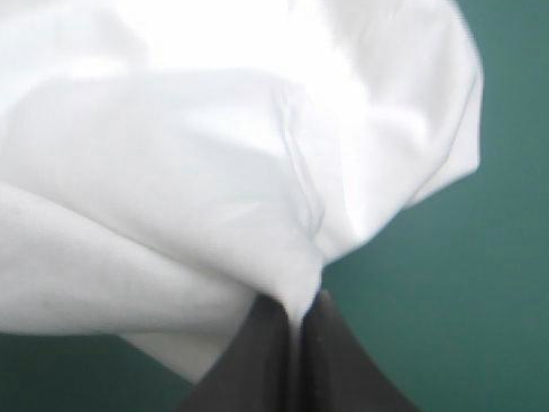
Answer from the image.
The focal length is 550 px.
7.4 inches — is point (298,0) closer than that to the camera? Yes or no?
no
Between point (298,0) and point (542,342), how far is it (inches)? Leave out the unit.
7.5
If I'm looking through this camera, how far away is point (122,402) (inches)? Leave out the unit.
9.8
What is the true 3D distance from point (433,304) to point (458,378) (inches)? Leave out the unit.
1.3
